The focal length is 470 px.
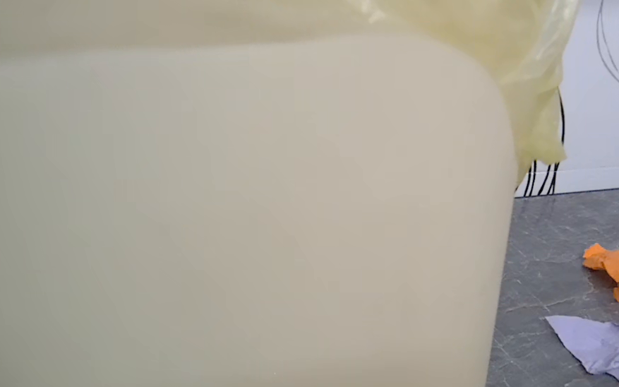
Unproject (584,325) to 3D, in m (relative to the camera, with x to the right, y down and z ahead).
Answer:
(0.191, 0.086, 0.291)

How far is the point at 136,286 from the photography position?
13.3cm

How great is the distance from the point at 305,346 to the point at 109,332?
2.04 inches

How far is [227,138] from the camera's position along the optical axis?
0.114 m

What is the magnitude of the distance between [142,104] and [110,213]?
28mm

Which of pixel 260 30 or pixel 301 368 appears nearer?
pixel 260 30

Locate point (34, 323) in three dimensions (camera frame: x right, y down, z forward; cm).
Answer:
(-6.9, 3.3, 14.2)

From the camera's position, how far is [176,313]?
13.8 cm

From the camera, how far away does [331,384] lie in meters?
0.156

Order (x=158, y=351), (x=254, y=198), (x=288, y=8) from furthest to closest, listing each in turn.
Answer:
(x=158, y=351), (x=254, y=198), (x=288, y=8)

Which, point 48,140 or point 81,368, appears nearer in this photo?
point 48,140

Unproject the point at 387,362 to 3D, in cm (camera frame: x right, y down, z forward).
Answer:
(2.6, 5.4, 15.5)

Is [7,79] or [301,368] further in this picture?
[301,368]

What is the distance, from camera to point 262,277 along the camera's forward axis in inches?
5.24

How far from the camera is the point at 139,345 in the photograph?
14.4 centimetres

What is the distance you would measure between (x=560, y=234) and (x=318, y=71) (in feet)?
1.250

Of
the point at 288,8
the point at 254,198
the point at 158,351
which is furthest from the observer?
the point at 158,351

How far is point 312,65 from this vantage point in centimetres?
10.7

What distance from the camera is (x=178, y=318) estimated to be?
13.9 centimetres

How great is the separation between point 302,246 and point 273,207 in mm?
13

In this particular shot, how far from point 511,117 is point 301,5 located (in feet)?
0.211

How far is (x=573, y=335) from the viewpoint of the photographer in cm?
28.7
